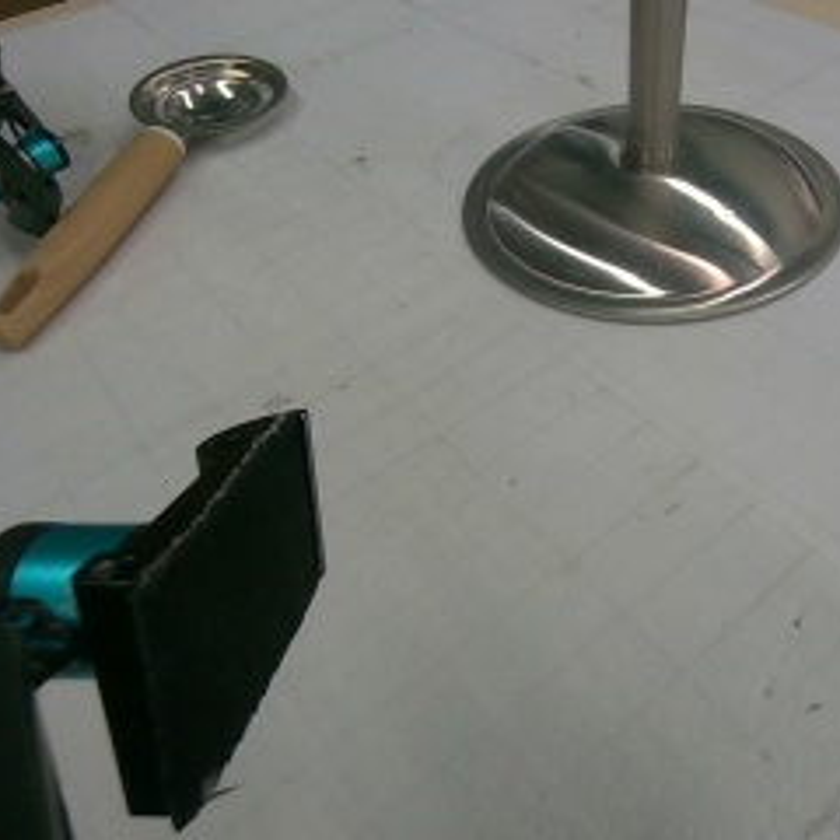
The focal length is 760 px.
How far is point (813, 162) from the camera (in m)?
0.289
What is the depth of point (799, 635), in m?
0.170
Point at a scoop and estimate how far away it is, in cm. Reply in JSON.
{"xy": [201, 96], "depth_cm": 36.7}
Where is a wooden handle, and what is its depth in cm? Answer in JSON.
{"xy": [92, 225], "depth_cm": 28.6}
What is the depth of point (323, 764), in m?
0.161
